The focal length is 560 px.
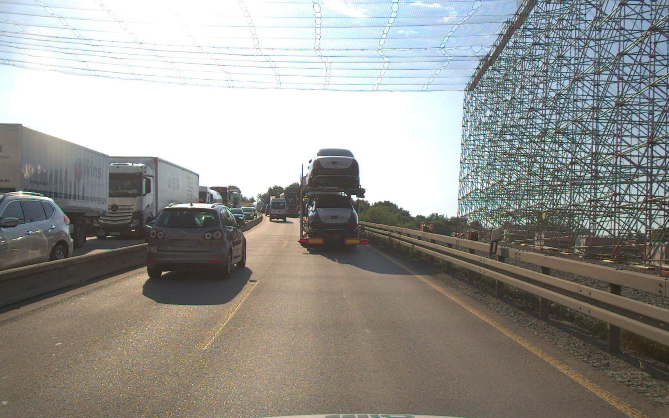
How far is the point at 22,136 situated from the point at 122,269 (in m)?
6.13

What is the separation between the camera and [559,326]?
762 centimetres

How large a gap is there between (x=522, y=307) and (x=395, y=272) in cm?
516

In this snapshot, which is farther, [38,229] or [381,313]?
[38,229]

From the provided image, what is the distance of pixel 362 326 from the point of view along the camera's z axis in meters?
7.35

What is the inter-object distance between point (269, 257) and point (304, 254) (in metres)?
2.12

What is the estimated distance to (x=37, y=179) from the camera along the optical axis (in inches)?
680

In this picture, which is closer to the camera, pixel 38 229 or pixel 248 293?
pixel 248 293

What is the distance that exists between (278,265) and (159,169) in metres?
17.0

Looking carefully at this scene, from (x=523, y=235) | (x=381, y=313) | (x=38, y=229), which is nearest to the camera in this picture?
(x=381, y=313)

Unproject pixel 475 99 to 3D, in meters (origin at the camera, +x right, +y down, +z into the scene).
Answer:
(13.65, -10.27, 56.86)

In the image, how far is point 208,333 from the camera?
6.88 metres

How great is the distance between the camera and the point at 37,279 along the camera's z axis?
943 cm

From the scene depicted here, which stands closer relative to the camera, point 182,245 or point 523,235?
point 182,245

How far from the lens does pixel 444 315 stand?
8.23m

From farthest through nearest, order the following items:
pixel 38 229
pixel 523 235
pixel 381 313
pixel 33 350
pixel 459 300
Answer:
pixel 523 235, pixel 38 229, pixel 459 300, pixel 381 313, pixel 33 350

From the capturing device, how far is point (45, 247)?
35.6 feet

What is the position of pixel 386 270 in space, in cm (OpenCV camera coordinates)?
(119, 159, 1440)

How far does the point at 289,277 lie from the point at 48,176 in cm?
1009

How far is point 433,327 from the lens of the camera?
742cm

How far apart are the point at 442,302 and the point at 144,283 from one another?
5.92m

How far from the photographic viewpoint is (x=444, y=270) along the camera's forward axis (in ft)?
47.5

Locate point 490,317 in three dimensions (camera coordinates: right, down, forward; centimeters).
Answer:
(217, 154, 812)
